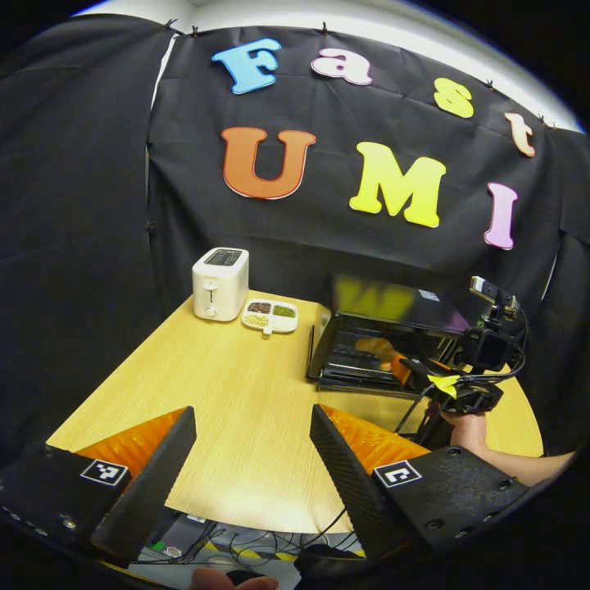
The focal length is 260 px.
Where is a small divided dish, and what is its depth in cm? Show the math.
Location: (271, 316)
Endpoints: (242, 314), (296, 320)
Size in the image = sqrt((296 - 242)**2 + (320 - 314)**2) = 54 px
Real size ~ 14.5 cm
Distance from the camera = focal length * real size / size in the image = 260 * 14.5 / 54 = 69.8 cm
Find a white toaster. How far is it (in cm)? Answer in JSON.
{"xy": [220, 269], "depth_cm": 62.0}
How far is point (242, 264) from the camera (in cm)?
66.6
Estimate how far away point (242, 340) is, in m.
0.612
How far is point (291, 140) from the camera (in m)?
0.692
